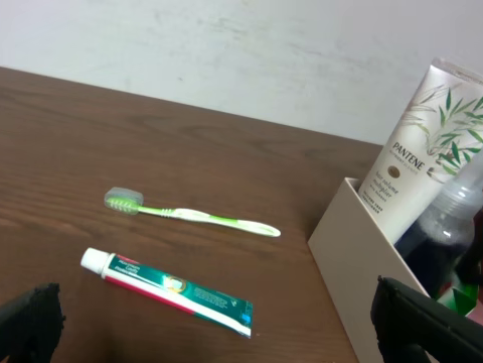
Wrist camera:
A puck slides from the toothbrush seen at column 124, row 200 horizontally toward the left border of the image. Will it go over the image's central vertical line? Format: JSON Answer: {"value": "no"}
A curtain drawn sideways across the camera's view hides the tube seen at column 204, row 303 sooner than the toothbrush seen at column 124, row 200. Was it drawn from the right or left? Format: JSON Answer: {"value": "right"}
